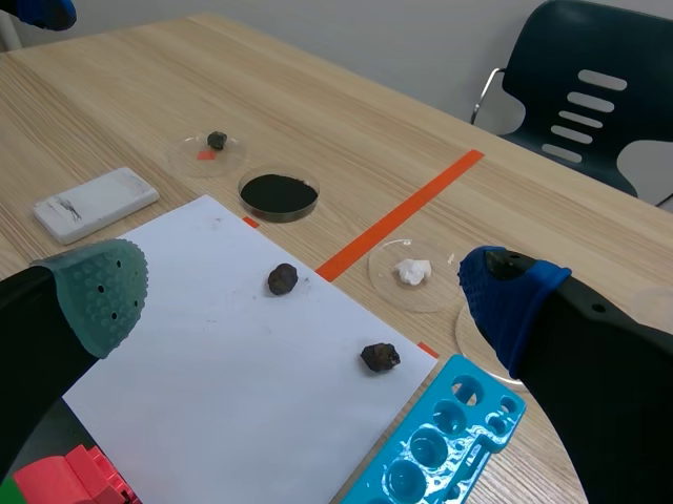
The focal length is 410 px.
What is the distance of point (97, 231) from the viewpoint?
40.1 cm

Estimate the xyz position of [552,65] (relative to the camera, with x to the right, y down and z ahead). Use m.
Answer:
(0.532, -0.469, 1.034)

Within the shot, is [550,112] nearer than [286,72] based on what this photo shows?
No

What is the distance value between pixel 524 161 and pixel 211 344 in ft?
1.577

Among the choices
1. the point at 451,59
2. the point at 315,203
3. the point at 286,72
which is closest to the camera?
the point at 315,203

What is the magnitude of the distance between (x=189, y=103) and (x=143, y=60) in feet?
0.568

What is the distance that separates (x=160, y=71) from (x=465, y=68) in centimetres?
85.5

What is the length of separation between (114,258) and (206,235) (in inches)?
12.81

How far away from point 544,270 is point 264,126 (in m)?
0.534

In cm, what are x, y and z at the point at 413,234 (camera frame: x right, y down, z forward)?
(7.6, -1.6, 44.6)

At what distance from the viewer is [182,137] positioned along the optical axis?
532 millimetres

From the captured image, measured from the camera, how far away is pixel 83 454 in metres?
0.231

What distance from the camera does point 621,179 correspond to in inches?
44.92

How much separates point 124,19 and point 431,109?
3.862 ft

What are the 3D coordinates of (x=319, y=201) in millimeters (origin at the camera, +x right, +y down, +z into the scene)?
(-27, -55, 469)

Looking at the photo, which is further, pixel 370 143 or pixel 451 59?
pixel 451 59

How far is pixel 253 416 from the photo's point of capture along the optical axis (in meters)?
0.294

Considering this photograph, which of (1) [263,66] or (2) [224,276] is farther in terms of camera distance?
(1) [263,66]

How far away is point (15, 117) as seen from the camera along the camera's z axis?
0.525 m

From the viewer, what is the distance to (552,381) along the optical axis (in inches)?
3.42

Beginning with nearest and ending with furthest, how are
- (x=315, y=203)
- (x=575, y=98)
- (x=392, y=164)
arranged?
(x=315, y=203) < (x=392, y=164) < (x=575, y=98)

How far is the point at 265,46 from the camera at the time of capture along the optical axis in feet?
2.512

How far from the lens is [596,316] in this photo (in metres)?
0.075
